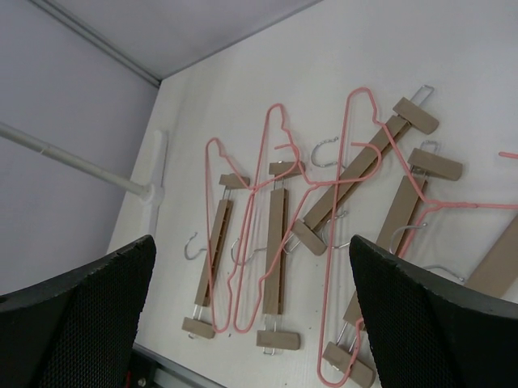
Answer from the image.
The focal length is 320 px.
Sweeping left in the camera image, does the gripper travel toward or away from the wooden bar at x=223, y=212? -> toward
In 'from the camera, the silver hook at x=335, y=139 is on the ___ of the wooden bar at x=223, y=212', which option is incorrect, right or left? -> left
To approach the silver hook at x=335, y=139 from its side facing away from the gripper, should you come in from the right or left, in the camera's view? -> right
